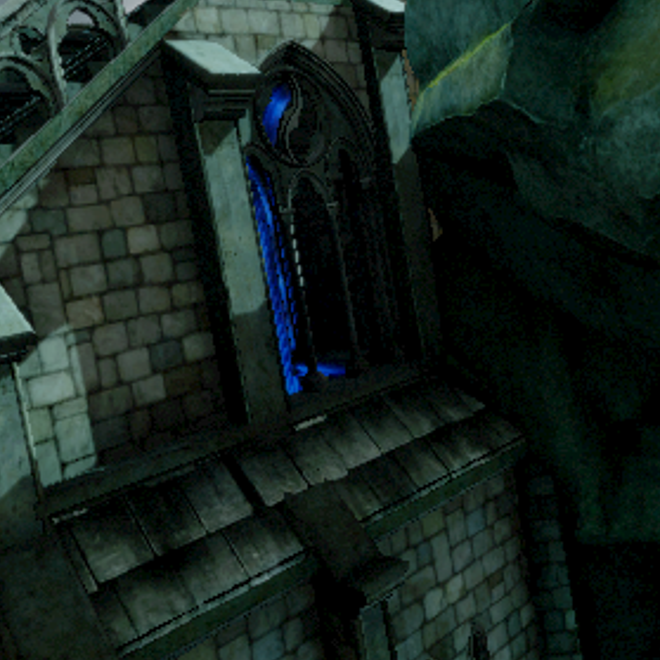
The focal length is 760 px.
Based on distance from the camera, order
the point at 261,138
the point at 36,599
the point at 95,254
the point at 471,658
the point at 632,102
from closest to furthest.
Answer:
the point at 632,102
the point at 36,599
the point at 95,254
the point at 261,138
the point at 471,658

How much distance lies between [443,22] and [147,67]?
3.29 m

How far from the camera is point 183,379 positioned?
28.3 feet

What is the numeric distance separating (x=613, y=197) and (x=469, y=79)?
169 centimetres

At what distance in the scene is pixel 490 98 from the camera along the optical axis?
6291 mm

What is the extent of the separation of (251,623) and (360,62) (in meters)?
7.36

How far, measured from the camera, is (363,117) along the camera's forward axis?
10.5 metres

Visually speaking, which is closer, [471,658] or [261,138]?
[261,138]

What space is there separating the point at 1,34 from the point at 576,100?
5.40 m

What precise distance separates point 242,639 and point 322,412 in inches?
112

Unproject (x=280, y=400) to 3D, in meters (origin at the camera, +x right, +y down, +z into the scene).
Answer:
(-0.63, 0.82, 9.04)

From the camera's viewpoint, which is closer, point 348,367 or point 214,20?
point 214,20

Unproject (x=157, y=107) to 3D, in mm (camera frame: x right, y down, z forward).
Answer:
(-2012, -2579, 8458)

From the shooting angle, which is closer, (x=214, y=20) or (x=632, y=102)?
(x=632, y=102)

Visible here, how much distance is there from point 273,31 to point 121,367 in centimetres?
468

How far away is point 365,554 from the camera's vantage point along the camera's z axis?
27.7 feet

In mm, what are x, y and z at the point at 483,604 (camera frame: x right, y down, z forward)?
(2021, 3669, 10630)

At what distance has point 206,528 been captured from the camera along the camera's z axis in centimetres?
780

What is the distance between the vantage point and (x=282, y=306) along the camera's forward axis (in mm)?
12982

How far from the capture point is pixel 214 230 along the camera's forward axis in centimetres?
843

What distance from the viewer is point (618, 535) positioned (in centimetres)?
1119

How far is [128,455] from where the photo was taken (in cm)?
811

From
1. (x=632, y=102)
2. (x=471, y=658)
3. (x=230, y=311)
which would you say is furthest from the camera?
(x=471, y=658)
